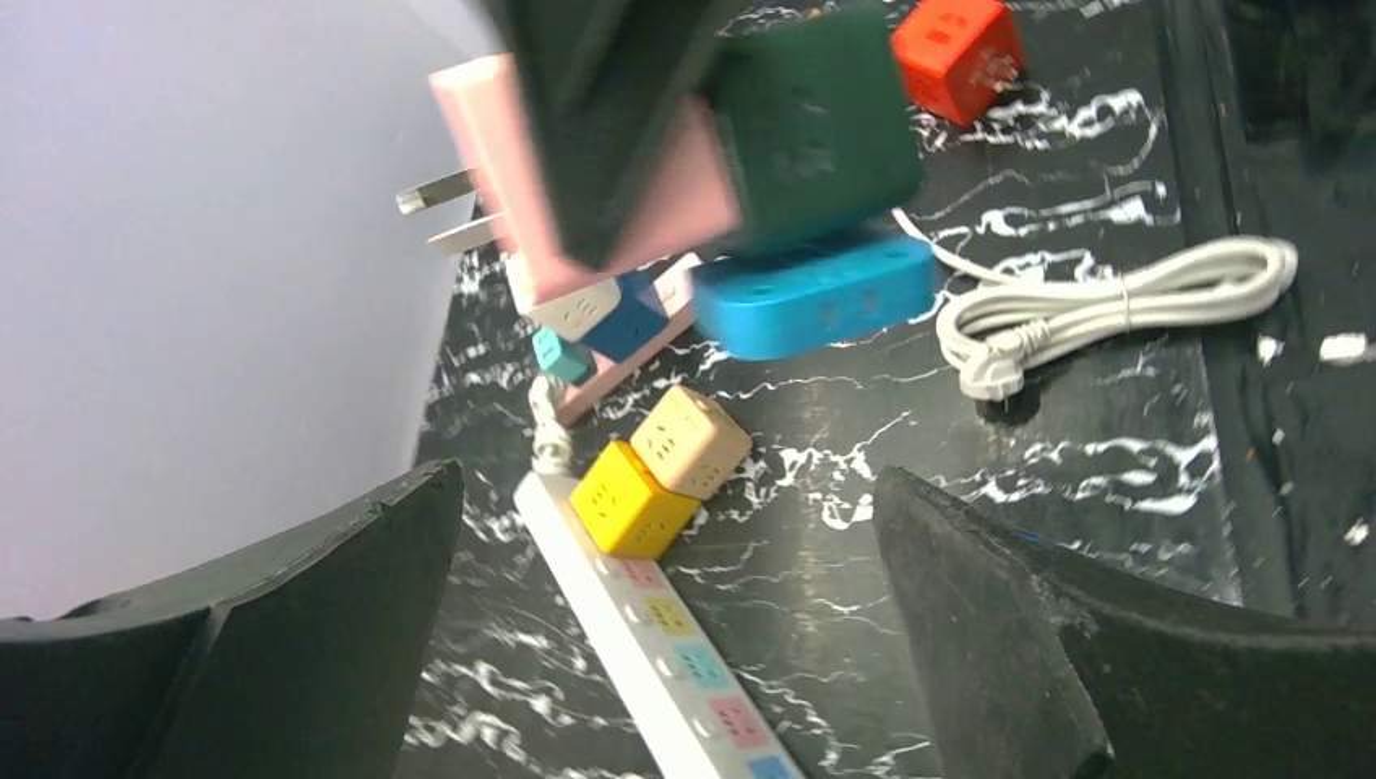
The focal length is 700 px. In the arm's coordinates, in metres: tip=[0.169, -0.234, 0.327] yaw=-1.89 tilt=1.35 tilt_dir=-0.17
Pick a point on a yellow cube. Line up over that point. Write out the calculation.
Yellow cube: pixel (633, 515)
Spot straight below the gripper: (992, 624)
Gap right in the image ≈ -0.207 m
Gap up in the image ≈ 0.080 m
Image right, in the arm's axes = (cos(yaw), sin(yaw)) = (cos(-1.89), sin(-1.89)) = (-0.314, -0.949)
Image up, in the arm's axes = (-sin(yaw), cos(yaw)) = (0.949, -0.314)
Move = gap right × image right + gap up × image up = -0.207 × (-0.314, -0.949) + 0.080 × (0.949, -0.314) = (0.141, 0.171) m
Goal = tip + move = (0.169, -0.234) + (0.141, 0.171) = (0.310, -0.063) m
Distance to move = √(0.141² + 0.171²) = 0.222 m
Lined up before the move (within 0.02 m)? 0.222 ≥ 0.02, so no
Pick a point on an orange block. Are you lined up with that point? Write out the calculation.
Orange block: pixel (958, 47)
Spot straight below the gripper: (992, 624)
Gap right in the image ≈ 0.056 m (measured parallel to the ground, though from here the point appears left of the landing spot)
Gap up in the image ≈ 0.354 m
Image right, in the arm's axes = (cos(yaw), sin(yaw)) = (cos(-1.89), sin(-1.89)) = (-0.314, -0.949)
Image up, in the arm's axes = (-sin(yaw), cos(yaw)) = (0.949, -0.314)
Move = gap right × image right + gap up × image up = 0.056 × (-0.314, -0.949) + 0.354 × (0.949, -0.314) = (0.318, -0.164) m
Goal = tip + move = (0.169, -0.234) + (0.318, -0.164) = (0.487, -0.398) m
Distance to move = √(0.318² + (-0.164)²) = 0.358 m
Lined up (within 0.02 m)? 0.358 ≥ 0.02, so no
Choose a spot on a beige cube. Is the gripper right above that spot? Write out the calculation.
Beige cube: pixel (690, 442)
Spot straight below the gripper: (992, 624)
Gap right in the image ≈ -0.162 m
Gap up in the image ≈ 0.124 m
Image right, in the arm's axes = (cos(yaw), sin(yaw)) = (cos(-1.89), sin(-1.89)) = (-0.314, -0.949)
Image up, in the arm's axes = (-sin(yaw), cos(yaw)) = (0.949, -0.314)
Move = gap right × image right + gap up × image up = -0.162 × (-0.314, -0.949) + 0.124 × (0.949, -0.314) = (0.169, 0.115) m
Goal = tip + move = (0.169, -0.234) + (0.169, 0.115) = (0.338, -0.119) m
Distance to move = √(0.169² + 0.115²) = 0.204 m
Lined up (within 0.02 m)? 0.204 ≥ 0.02, so no
